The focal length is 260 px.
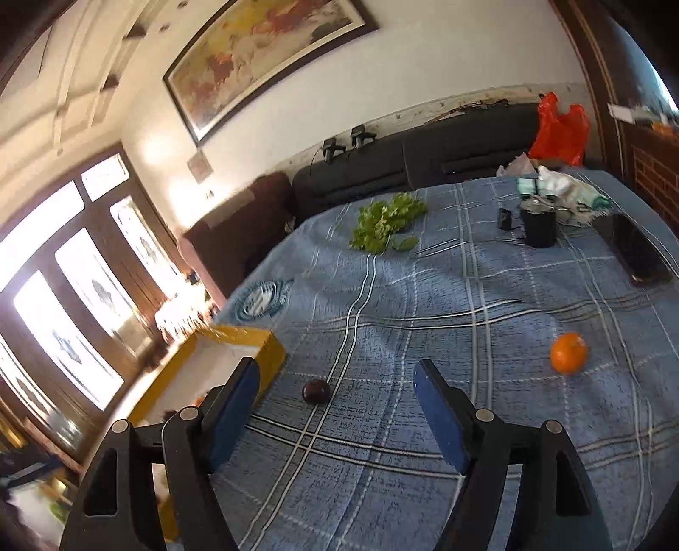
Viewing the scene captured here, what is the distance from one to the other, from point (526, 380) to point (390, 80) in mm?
1656

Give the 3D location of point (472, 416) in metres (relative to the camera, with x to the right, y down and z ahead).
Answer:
(0.044, 0.040, 0.068)

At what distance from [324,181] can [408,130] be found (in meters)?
0.612

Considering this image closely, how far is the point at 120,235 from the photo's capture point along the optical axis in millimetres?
2271

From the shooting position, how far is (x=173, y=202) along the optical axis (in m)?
2.579

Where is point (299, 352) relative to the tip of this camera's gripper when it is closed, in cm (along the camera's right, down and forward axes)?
(-4.7, 4.0, 19.6)

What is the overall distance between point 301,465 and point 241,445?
0.273 feet

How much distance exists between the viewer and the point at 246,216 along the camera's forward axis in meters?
1.505

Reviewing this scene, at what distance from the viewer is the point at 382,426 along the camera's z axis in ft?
0.654

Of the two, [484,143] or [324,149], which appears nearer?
[484,143]

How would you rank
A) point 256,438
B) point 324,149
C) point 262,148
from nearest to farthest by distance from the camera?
point 256,438 → point 324,149 → point 262,148

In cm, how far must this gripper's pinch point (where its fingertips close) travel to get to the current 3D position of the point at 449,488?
12.9

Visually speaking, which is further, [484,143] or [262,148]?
[262,148]

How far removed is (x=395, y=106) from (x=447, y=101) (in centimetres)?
32.1

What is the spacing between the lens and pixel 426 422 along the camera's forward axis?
0.604 feet

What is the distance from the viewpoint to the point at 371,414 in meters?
0.214

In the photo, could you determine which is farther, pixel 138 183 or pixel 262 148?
pixel 138 183

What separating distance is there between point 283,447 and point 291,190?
5.681ft

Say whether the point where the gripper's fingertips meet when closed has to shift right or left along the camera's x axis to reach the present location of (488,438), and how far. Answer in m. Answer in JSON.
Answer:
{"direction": "right", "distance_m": 0.043}

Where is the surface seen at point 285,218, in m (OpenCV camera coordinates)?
(-0.347, -0.520, 1.751)

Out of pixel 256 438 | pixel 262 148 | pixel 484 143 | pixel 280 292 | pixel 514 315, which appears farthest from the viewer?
pixel 262 148

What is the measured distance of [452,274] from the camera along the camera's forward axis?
0.285 meters

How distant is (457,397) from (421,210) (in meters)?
0.473

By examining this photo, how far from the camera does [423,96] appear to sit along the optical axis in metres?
1.140

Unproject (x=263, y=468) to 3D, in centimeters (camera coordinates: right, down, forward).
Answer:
(-7.0, 17.2, 20.5)

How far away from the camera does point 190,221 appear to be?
2.685 m

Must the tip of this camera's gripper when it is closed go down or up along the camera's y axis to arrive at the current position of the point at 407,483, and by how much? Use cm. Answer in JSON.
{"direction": "down", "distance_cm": 10.5}
